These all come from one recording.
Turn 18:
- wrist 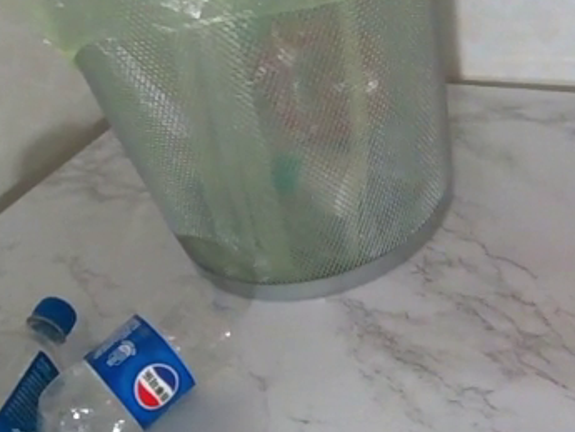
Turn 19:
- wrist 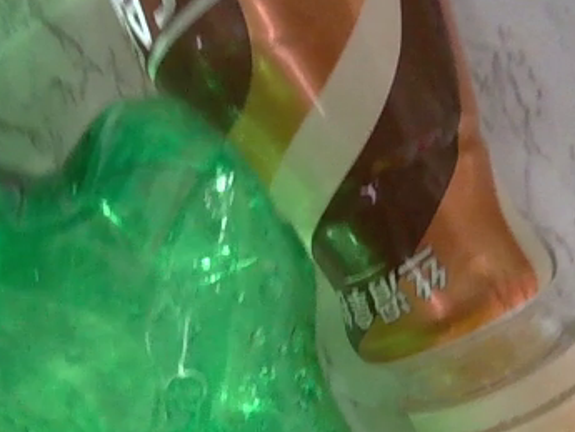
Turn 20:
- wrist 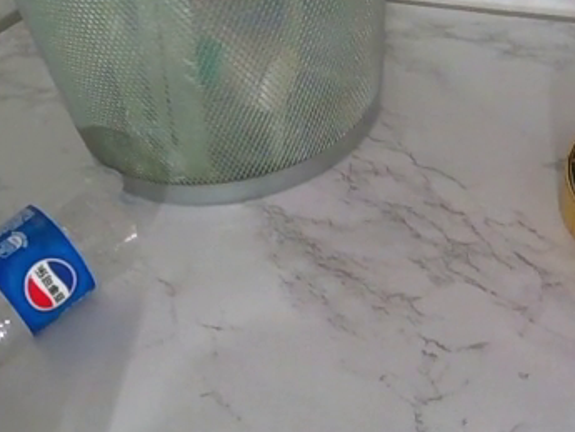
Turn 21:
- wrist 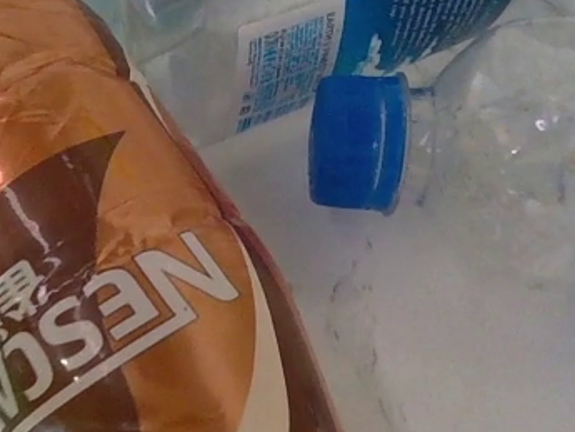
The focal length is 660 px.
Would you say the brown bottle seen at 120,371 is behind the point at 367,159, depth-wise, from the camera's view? No
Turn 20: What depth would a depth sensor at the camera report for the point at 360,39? 386 mm
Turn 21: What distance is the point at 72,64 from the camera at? 105 mm
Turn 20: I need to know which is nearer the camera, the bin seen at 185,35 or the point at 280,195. The bin seen at 185,35
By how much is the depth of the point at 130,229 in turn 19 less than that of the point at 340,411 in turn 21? 59 mm
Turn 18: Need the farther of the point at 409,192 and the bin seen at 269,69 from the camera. The point at 409,192
